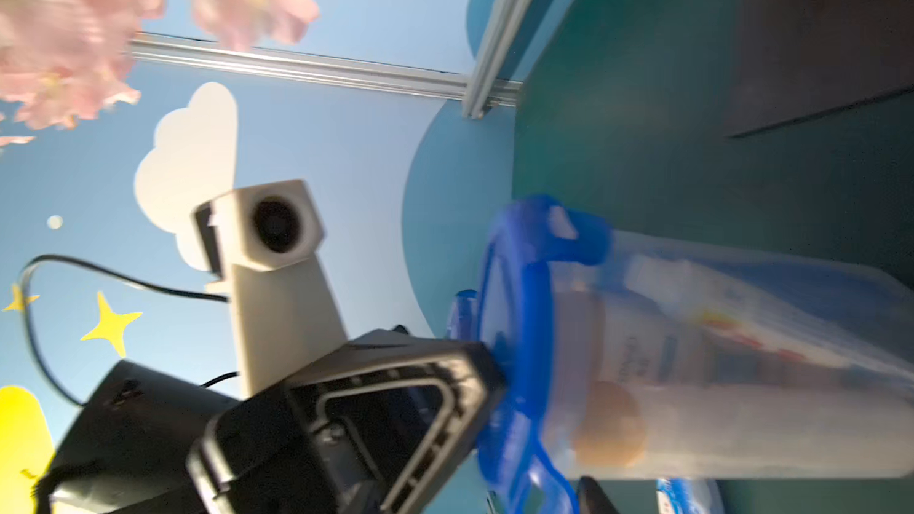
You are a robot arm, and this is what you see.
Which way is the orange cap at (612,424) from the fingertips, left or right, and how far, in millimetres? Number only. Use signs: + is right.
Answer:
+38
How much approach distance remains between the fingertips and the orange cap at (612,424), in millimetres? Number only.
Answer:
20
